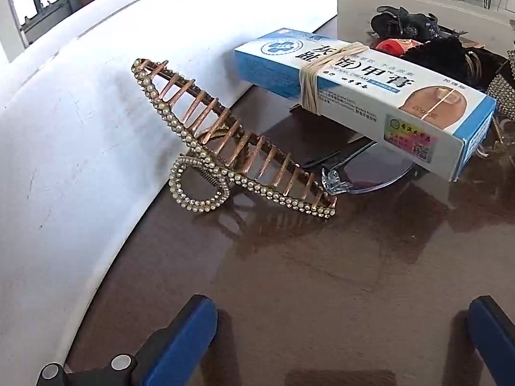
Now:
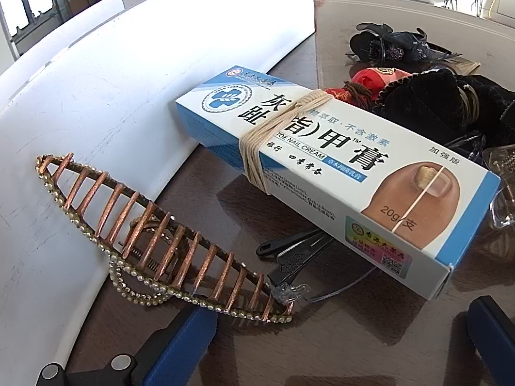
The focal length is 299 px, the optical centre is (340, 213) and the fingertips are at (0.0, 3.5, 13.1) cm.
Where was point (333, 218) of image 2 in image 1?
[375, 119]
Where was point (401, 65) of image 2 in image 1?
[416, 40]
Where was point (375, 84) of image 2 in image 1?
[396, 51]
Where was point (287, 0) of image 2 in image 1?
out of view
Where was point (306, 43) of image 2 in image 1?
[330, 23]
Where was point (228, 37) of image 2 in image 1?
[271, 8]
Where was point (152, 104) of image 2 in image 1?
[211, 51]
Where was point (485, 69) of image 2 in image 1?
[488, 48]
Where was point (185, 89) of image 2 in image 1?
[240, 43]
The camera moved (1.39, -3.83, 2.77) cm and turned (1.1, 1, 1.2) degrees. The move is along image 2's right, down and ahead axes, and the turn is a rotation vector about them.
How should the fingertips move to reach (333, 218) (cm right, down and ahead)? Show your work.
Match in image 1: (375, 119)
Lens distortion: small
Without the rotation = (375, 119) rotated by (-1.1, -1, -1.2) degrees = (368, 125)
Parallax in y = 125 − 218 = -93 px
Pixels from centre = 125 − 213 = -88 px
Depth = (focal length × move down − pixels from centre × move ahead) / parallax = (299 × (-3.83) − (-88) × 2.77) / (-93) = (-1145.17 − (-243.76)) / (-93) = -901.41 / (-93) = 9.7 cm
Right of the camera = (x − centre x) × depth / focal length = (333 − 340) × 9.7 / 299 = -0.2 cm
Down from the camera = (y − centre y) × depth / focal length = (218 − 213) × 9.7 / 299 = 0.2 cm
From the fingertips = (right, down, depth) − fingertips = (-0.2, 0.2, 9.7) − (0.0, 3.5, 13.1) = (-0.2, -3.3, -3.4) cm
Would the fingertips close on that exact spot? no
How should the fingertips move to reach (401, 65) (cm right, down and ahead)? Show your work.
Match in image 1: (416, 40)
Lens distortion: too large to triangulate
Depth ≈ 22.4 cm
Right of the camera ≈ 5.1 cm
Down from the camera ≈ -12.4 cm
From the fingertips = (right, down, depth) − fingertips = (5.1, -12.4, 22.4) − (0.0, 3.5, 13.1) = (5.1, -15.9, 9.3) cm
Would the fingertips close on that exact spot? no
